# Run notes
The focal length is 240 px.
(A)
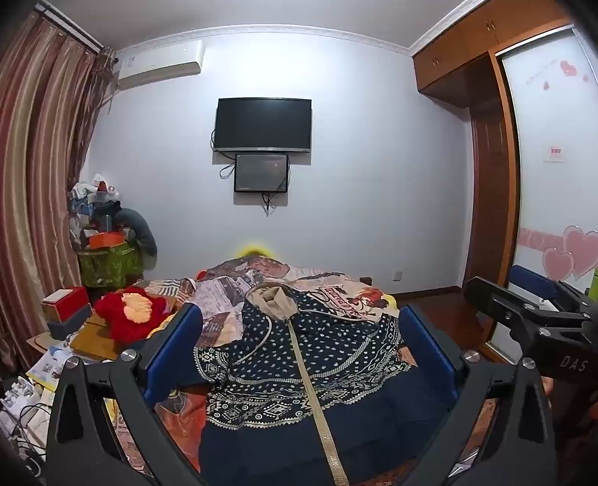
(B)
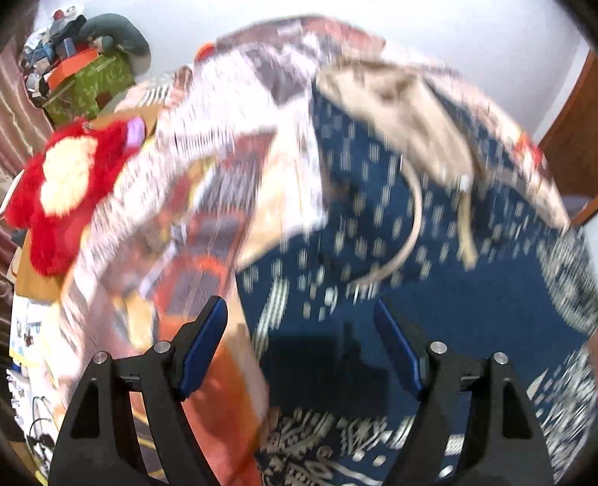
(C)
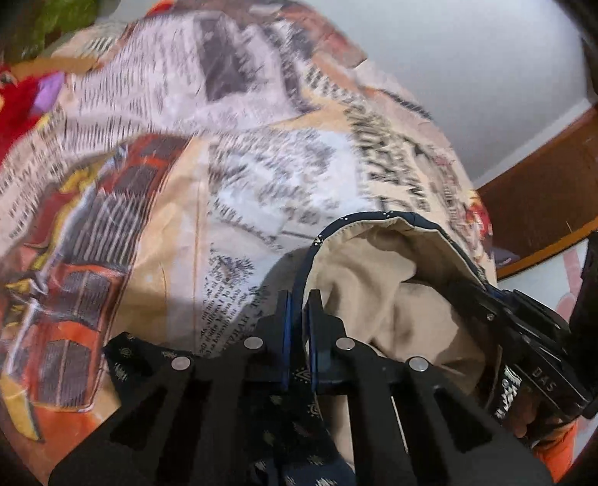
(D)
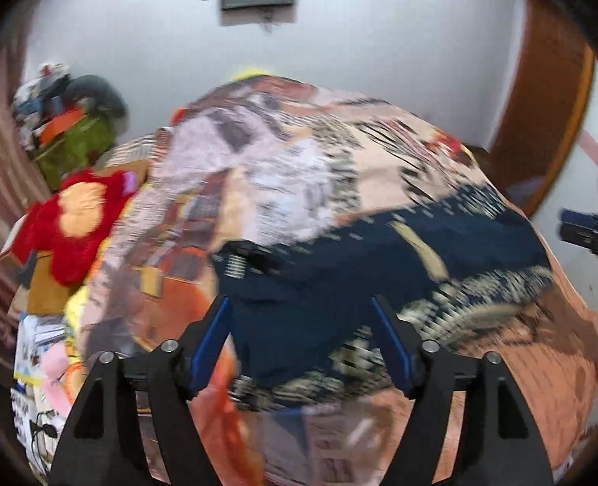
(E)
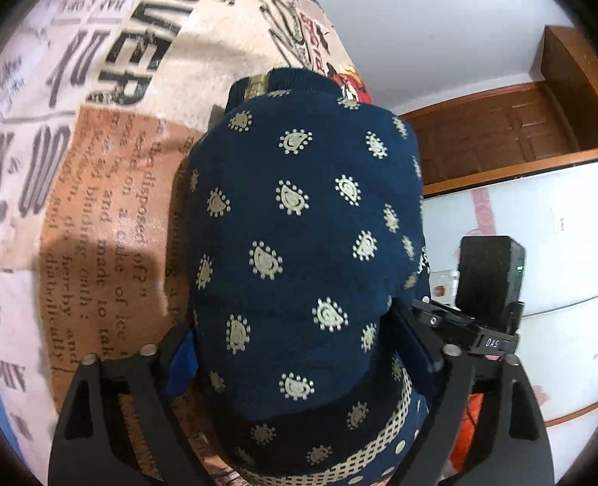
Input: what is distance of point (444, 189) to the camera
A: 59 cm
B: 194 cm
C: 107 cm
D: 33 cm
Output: C
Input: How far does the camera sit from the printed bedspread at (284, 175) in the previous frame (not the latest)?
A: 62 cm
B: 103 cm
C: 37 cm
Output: C
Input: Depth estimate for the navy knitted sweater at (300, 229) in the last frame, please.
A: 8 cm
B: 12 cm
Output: A
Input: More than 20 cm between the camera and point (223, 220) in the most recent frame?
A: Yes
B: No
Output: B
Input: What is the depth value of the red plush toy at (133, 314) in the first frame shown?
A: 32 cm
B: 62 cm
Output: B
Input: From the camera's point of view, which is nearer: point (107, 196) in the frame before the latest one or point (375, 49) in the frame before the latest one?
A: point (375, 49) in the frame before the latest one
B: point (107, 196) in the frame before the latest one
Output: B
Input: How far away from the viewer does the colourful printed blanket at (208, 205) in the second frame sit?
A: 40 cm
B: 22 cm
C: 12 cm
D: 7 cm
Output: B
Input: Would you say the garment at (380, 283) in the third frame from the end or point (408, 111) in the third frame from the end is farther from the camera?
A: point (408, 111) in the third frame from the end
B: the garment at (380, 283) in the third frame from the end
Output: A
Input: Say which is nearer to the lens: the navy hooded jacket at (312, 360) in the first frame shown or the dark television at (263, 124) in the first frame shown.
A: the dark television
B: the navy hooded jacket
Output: B
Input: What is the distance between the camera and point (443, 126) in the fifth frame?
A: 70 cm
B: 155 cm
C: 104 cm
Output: B
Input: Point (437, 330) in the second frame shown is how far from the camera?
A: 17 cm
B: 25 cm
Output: A
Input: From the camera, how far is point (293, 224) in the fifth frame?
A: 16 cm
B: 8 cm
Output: B
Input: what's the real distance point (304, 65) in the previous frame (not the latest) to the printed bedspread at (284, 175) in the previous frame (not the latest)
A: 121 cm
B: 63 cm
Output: A
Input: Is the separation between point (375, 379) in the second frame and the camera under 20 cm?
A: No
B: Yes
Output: B
